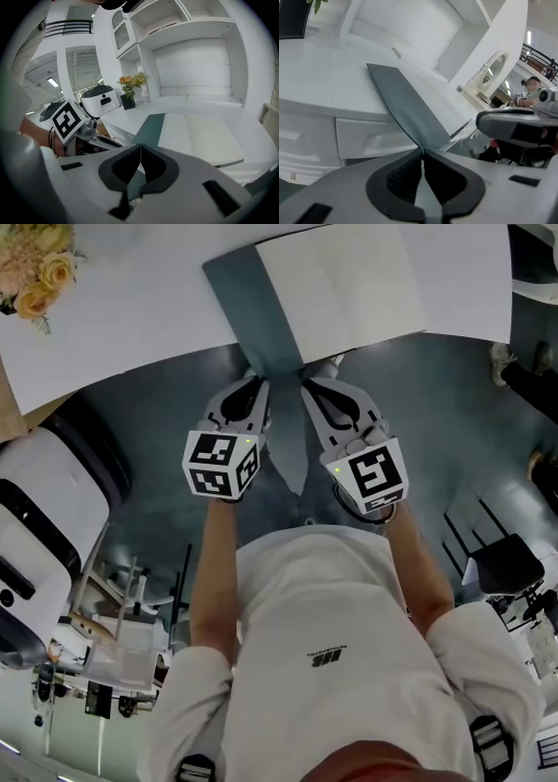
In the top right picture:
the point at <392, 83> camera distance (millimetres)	180
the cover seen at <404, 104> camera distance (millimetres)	153
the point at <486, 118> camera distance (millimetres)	95
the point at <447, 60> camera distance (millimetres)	699
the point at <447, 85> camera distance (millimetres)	580
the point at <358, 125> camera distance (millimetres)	123
